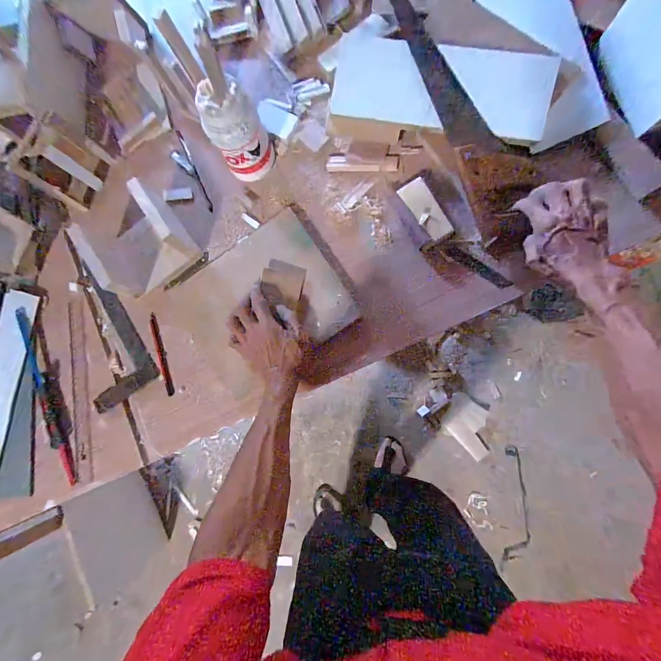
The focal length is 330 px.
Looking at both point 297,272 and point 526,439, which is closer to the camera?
point 297,272

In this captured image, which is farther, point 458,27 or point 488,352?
point 488,352

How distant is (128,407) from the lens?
53.6cm

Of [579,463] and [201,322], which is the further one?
[579,463]

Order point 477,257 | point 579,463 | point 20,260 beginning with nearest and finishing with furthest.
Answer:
point 477,257
point 20,260
point 579,463

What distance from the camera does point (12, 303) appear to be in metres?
0.563

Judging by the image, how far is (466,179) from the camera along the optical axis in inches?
19.00

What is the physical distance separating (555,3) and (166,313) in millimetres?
734

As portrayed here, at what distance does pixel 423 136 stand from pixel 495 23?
190mm

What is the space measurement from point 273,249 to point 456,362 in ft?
2.926

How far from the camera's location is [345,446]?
47.43 inches

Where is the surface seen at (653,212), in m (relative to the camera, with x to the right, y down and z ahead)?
(0.461, -0.168, 0.487)

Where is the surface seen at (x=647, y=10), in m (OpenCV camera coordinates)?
(0.388, -0.392, 0.423)

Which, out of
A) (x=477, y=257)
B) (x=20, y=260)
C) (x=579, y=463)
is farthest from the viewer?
(x=579, y=463)

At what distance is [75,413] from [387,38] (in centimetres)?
78.2

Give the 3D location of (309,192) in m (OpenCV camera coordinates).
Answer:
(-0.033, -0.221, 0.538)

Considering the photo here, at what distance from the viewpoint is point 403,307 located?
1.656ft

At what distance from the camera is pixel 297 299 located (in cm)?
49.7

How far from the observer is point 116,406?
0.539 meters

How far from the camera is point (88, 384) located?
0.541 meters

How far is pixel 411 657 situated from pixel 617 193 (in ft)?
2.045

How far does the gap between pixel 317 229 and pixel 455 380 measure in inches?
34.84

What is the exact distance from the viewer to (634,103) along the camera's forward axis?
0.467 meters
